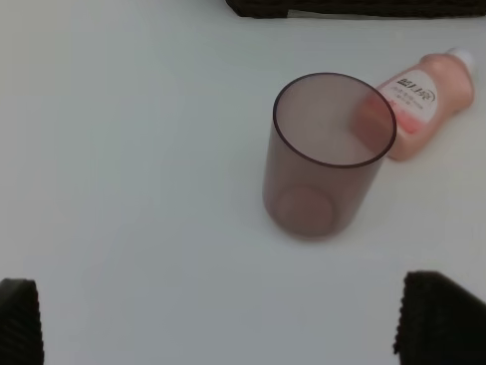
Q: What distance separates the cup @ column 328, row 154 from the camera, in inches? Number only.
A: 15.1
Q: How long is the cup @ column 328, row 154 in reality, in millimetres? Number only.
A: 107
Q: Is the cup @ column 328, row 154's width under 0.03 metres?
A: no
